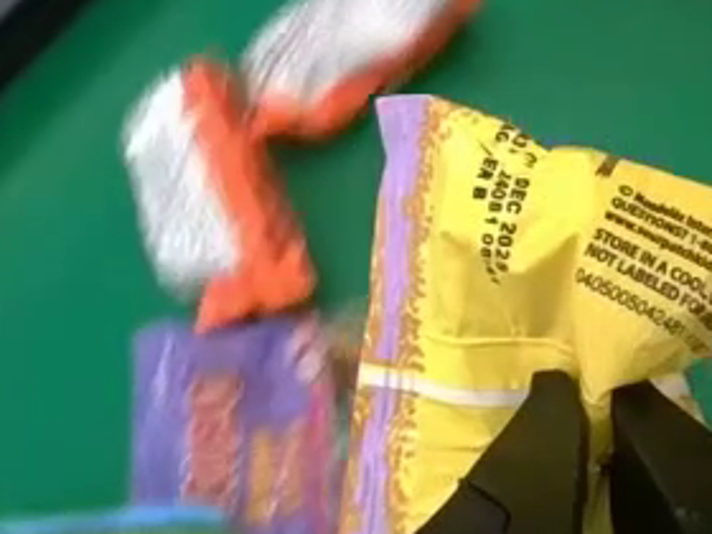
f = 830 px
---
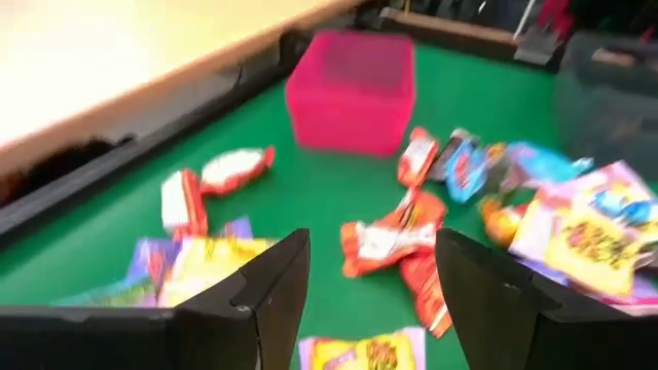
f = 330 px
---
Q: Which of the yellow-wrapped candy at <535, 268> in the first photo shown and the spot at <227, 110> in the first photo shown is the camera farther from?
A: the spot at <227, 110> in the first photo shown
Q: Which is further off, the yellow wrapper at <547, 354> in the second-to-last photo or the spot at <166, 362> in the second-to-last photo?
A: the spot at <166, 362> in the second-to-last photo
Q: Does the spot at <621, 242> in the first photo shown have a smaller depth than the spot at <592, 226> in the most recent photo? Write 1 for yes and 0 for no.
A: 1
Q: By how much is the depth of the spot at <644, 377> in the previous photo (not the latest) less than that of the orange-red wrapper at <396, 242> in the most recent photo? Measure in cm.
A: 14.5 cm
